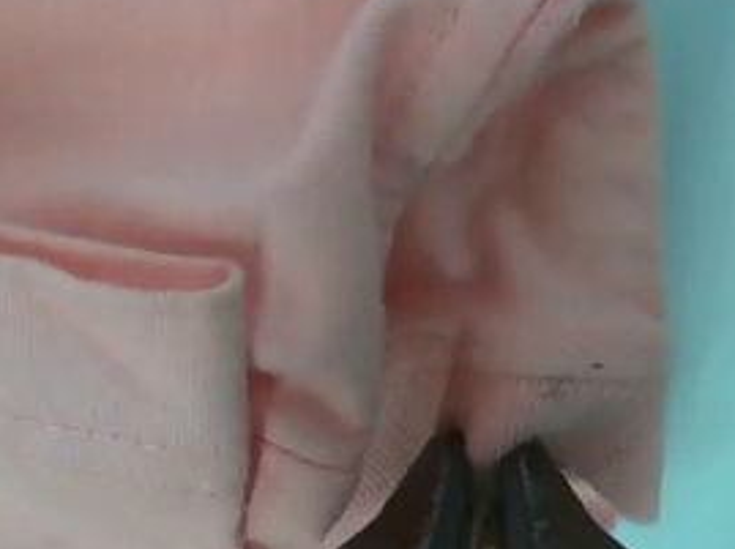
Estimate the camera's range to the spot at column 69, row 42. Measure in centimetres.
approx. 14.5 centimetres
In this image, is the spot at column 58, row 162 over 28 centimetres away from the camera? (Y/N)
N
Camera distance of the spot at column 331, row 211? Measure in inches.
approx. 5.7 inches
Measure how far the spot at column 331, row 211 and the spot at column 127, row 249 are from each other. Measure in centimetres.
approx. 2.8 centimetres
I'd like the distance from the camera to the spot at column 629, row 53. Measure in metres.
approx. 0.140 metres
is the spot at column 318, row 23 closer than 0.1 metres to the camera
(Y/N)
N
